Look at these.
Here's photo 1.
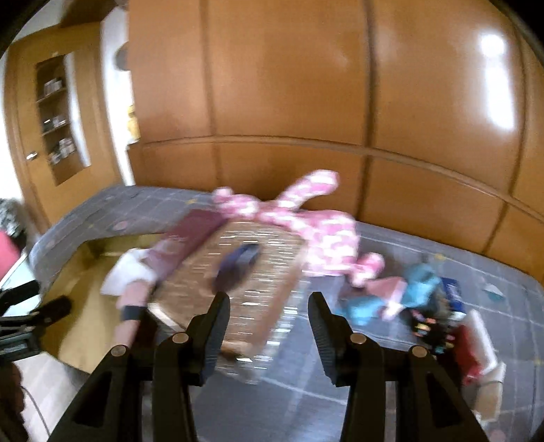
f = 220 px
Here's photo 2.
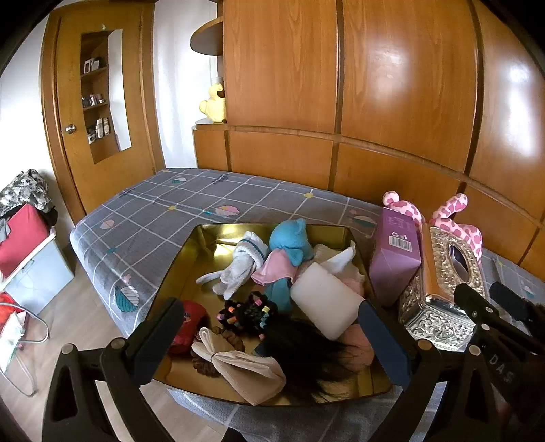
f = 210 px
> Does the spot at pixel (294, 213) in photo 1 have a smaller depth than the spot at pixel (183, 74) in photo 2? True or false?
True.
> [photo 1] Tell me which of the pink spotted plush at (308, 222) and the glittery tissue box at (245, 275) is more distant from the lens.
The pink spotted plush.
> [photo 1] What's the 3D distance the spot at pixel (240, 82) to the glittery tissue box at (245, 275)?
Approx. 44 cm.
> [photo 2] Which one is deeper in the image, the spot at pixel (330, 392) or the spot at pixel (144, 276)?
The spot at pixel (144, 276).
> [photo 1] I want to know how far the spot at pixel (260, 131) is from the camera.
Approx. 48 cm.
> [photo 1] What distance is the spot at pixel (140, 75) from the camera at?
Approx. 51 cm.
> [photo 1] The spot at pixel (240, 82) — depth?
Approx. 43 cm.
